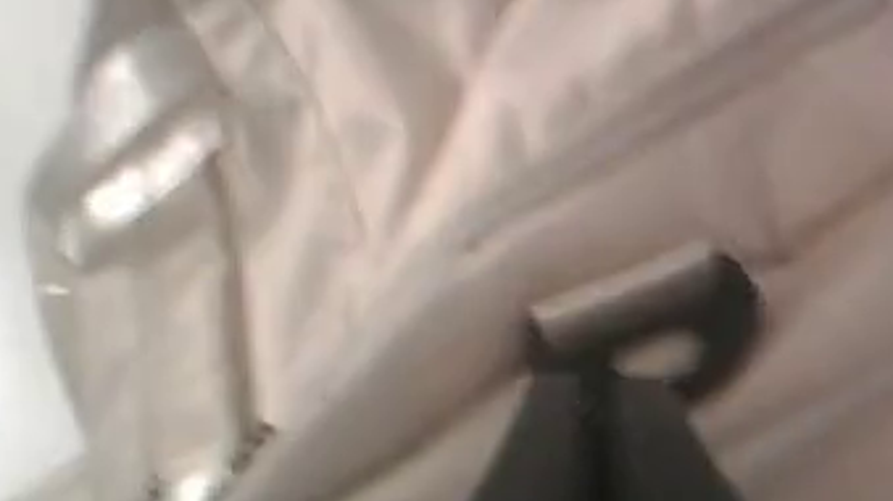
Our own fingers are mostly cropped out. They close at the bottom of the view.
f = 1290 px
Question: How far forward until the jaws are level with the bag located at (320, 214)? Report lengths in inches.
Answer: around 10.6 inches

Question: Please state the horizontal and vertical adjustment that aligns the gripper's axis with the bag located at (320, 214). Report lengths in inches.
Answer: left 3.1 inches, then down 3.6 inches

